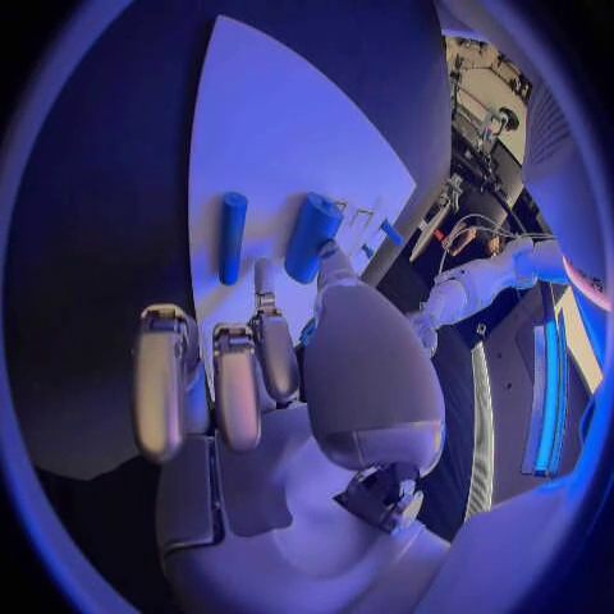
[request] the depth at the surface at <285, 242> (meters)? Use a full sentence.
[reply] The distance between the lens and the surface at <285, 242> is 0.152 m.
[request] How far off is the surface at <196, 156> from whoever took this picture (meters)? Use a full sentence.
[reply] Along the camera's viewing axis, the surface at <196, 156> is 0.062 m out.
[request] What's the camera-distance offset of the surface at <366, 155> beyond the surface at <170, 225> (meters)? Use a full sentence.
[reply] In this image, the surface at <366, 155> is behind the surface at <170, 225> by roughly 0.062 m.
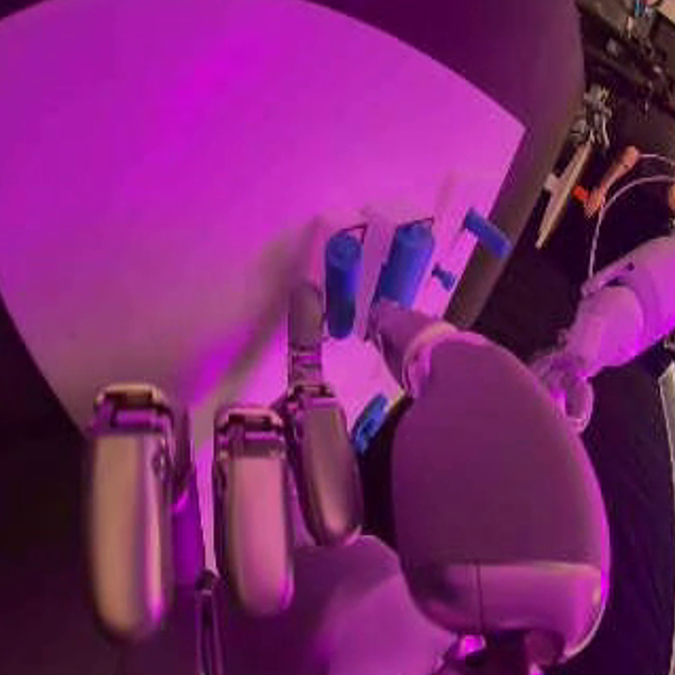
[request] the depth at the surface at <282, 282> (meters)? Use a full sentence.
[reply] The distance between the lens and the surface at <282, 282> is 0.129 m.
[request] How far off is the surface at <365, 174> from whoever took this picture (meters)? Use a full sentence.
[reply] Along the camera's viewing axis, the surface at <365, 174> is 0.128 m out.
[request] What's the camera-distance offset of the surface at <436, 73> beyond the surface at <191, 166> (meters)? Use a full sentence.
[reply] In this image, the surface at <436, 73> is behind the surface at <191, 166> by roughly 0.046 m.
